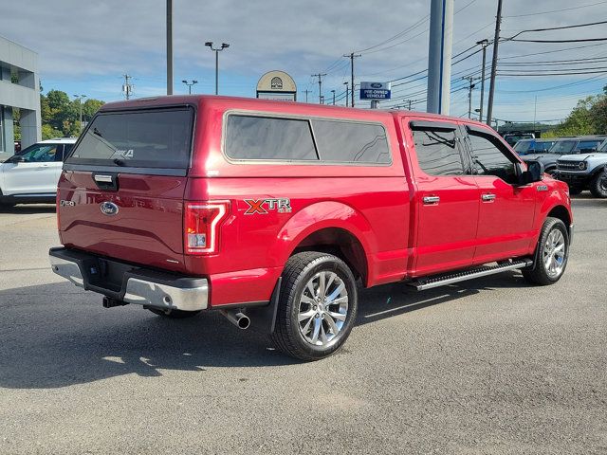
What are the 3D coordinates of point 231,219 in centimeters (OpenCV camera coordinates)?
(-48, -5, 388)

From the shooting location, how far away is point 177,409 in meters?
3.66

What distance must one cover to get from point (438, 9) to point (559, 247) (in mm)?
7660

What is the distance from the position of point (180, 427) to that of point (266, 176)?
5.77 feet

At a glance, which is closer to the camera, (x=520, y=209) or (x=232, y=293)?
(x=232, y=293)

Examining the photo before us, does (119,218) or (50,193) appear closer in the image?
(119,218)

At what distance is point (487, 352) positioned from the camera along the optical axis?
4.74 meters

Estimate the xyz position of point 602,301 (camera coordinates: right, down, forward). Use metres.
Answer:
(3.27, 0.81, 6.35)

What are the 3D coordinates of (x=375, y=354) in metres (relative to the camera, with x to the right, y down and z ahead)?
(0.58, 1.03, 4.68)

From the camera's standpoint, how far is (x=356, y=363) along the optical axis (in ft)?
14.7

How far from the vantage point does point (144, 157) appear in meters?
4.26

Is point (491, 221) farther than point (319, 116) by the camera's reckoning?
Yes

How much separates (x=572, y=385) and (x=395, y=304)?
237 centimetres

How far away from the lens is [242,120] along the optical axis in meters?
4.17

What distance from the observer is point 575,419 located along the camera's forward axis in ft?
11.6

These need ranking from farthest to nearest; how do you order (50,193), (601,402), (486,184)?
(50,193) → (486,184) → (601,402)

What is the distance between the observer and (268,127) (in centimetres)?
434

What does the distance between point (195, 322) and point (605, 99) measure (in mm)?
79967

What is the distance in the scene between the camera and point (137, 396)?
3844 mm

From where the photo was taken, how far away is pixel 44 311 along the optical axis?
19.1 ft

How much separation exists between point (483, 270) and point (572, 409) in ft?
7.92

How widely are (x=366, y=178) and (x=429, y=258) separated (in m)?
1.11

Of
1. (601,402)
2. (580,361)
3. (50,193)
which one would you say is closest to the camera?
(601,402)
